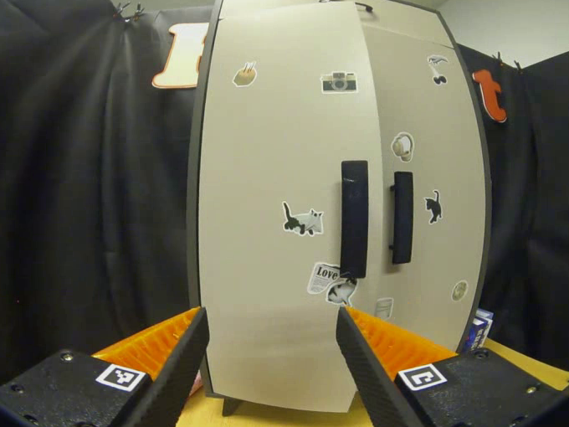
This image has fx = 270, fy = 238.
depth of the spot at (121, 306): 63.5 centimeters
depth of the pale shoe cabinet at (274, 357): 28.0 centimeters
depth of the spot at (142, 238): 68.0 centimeters
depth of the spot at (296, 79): 26.6 centimeters
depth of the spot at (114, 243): 63.6 centimeters
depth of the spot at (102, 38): 50.8 centimeters
